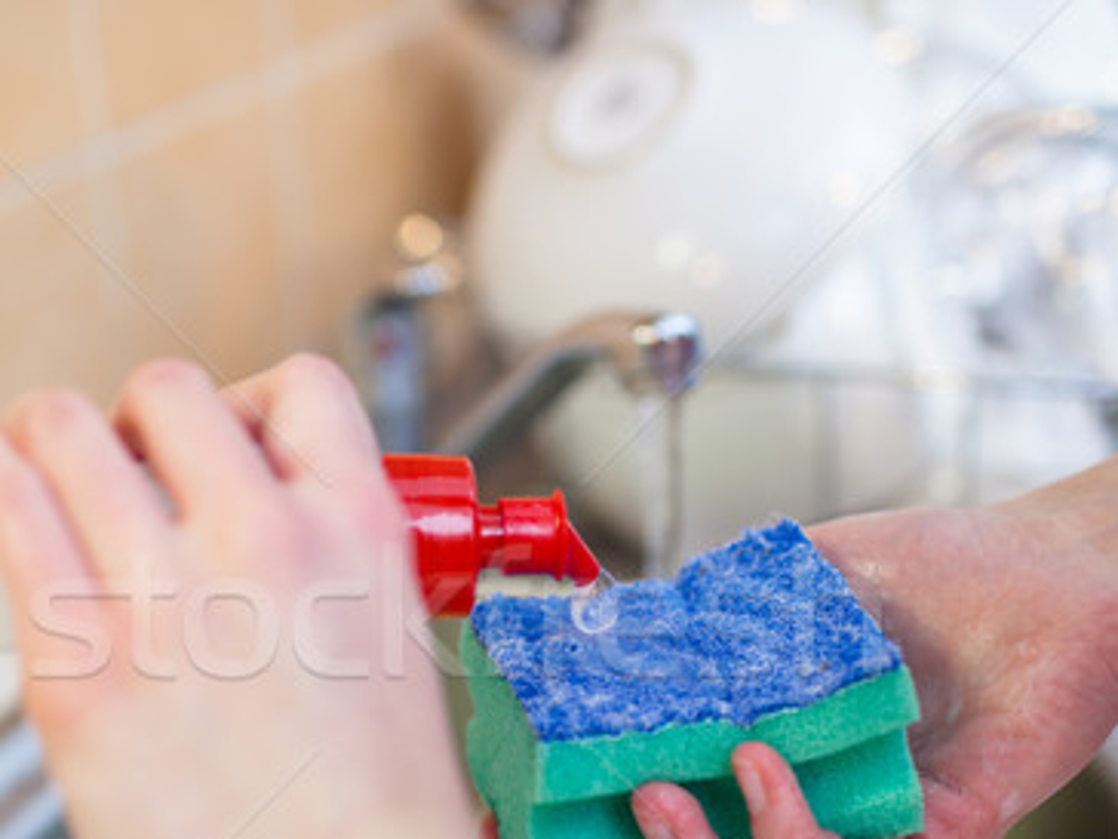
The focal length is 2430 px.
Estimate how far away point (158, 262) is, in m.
0.809
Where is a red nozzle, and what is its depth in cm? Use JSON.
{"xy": [480, 533], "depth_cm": 46.6}
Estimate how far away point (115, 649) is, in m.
0.406
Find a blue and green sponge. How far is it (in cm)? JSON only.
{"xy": [683, 711], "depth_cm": 49.8}
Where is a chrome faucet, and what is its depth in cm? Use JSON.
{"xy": [569, 361], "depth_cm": 69.0}
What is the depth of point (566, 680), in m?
0.506
